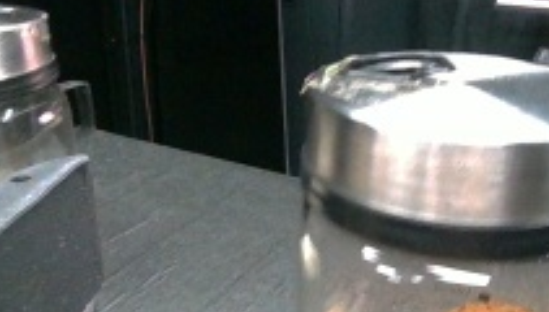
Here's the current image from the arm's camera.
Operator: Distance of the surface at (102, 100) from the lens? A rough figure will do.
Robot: It's about 136cm away.
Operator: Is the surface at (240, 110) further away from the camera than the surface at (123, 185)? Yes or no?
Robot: Yes.
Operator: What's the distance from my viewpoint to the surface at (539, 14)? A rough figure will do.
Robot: 151cm or so.
